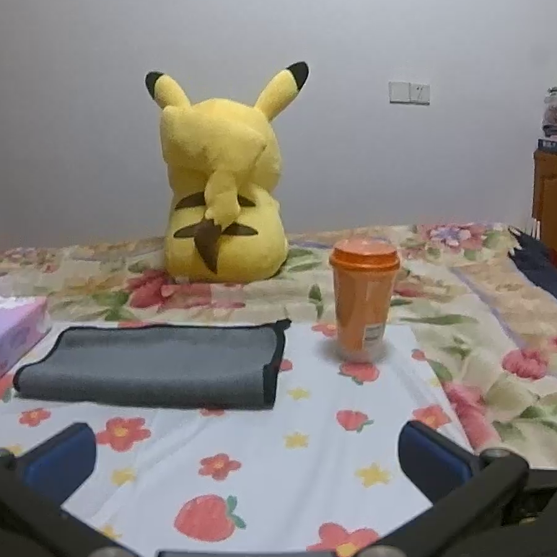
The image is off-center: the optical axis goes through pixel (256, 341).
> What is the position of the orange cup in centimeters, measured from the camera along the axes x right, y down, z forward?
(12.6, -5.8, 49.3)
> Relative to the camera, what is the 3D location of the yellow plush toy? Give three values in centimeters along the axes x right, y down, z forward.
(-5.3, -28.9, 76.7)
